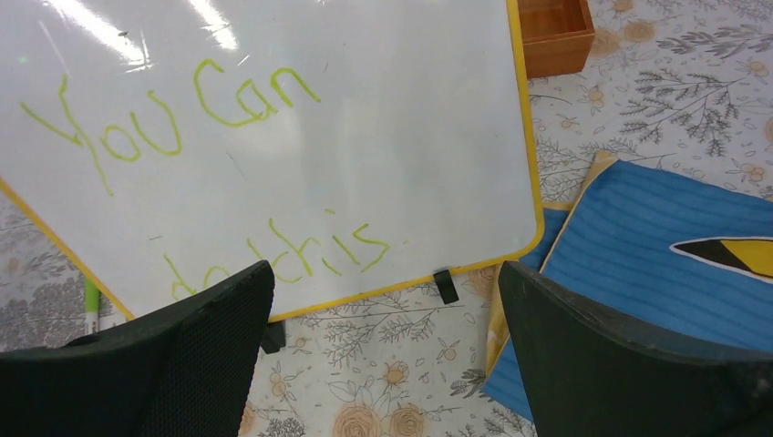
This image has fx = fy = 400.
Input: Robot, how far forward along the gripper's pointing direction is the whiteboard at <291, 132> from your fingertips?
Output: About 12.0 centimeters.
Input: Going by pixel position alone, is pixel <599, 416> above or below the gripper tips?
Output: Below.
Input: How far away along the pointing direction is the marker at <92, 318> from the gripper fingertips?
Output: About 9.8 centimeters.
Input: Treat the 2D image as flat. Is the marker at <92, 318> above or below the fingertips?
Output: Below.
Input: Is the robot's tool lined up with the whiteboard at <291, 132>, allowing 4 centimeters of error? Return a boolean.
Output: False
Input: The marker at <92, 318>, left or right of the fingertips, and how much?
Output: 30.3 centimeters to the left.
